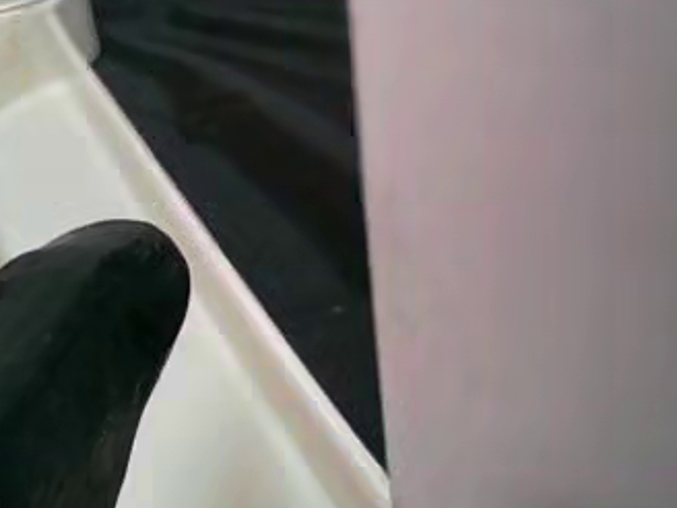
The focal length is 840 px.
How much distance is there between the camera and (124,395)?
0.269 feet

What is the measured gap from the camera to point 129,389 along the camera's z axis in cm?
8.3

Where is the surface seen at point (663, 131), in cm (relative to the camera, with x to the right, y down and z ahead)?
(1.7, -0.6, 4.2)

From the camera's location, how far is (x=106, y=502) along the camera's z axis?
8.4 cm

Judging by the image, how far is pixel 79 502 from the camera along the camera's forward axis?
0.073 m

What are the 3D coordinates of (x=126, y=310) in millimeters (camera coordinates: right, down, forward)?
(-21, 5, 83)

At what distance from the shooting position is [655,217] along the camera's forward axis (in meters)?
0.045

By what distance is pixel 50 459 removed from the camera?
6.8 centimetres

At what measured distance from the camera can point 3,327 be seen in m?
0.075

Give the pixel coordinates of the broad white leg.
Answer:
(661, 87)

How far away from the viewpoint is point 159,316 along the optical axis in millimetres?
91
